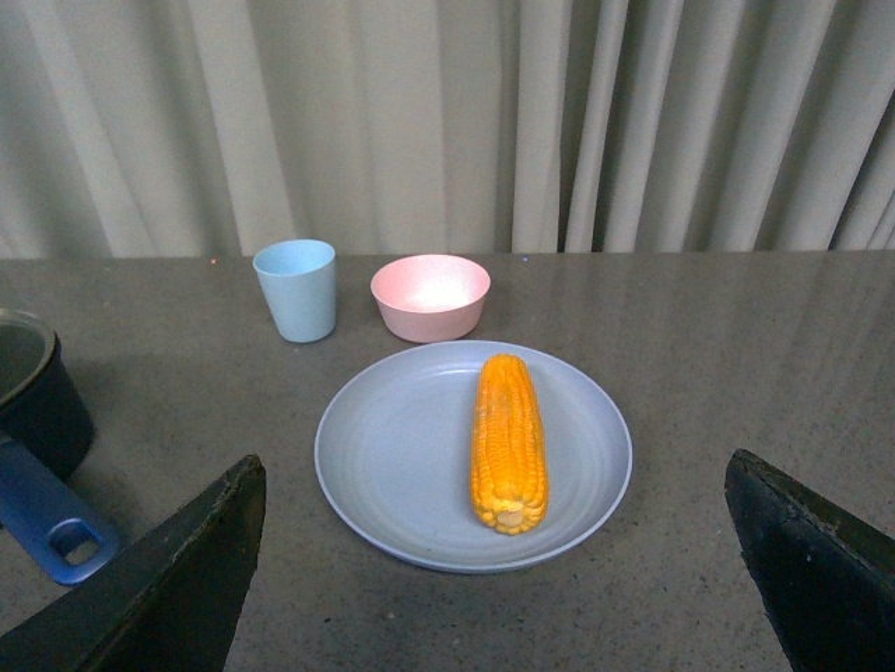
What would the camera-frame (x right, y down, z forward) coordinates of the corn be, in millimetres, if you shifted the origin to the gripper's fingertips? (29, 56, 243)
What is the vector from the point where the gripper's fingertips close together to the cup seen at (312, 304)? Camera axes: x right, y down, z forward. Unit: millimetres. (-135, -58, 423)
